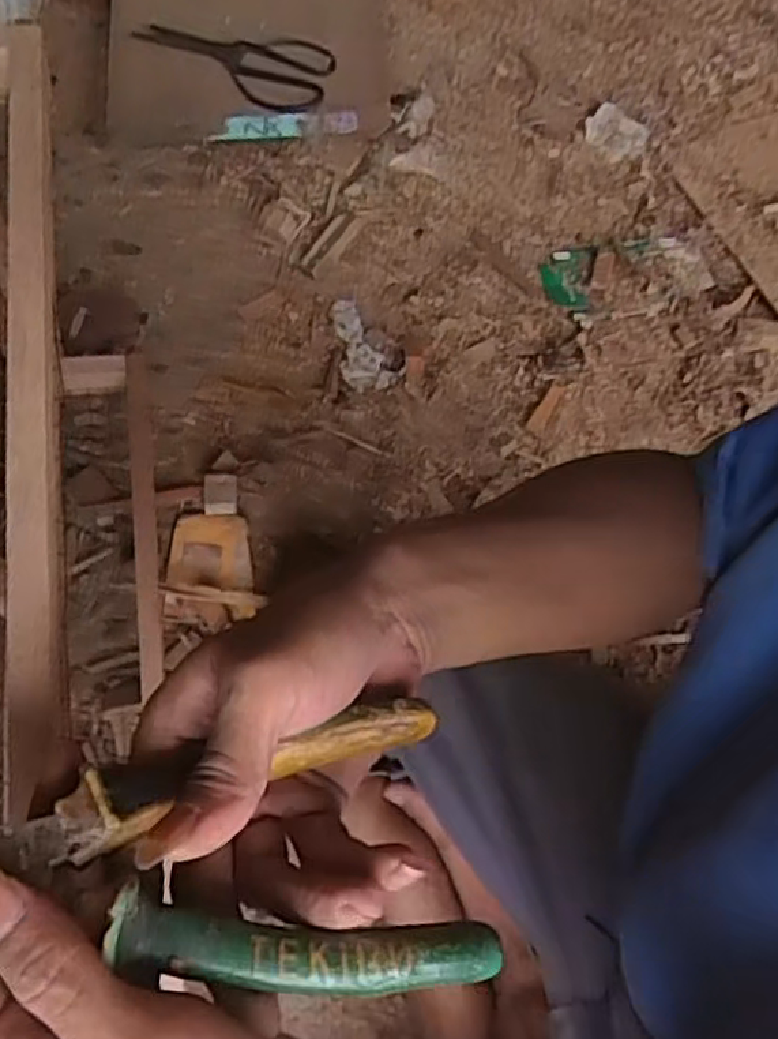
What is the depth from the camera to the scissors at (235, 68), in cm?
86.6
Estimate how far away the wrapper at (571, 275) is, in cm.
83.5
